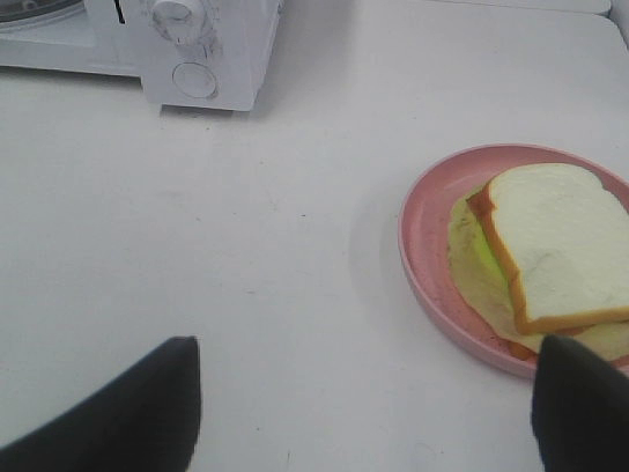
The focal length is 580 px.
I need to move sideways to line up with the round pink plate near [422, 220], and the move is 4.8 cm to the right.
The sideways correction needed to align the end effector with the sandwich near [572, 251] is 14.2 cm to the right.
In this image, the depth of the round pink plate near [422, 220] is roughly 44.9 cm.
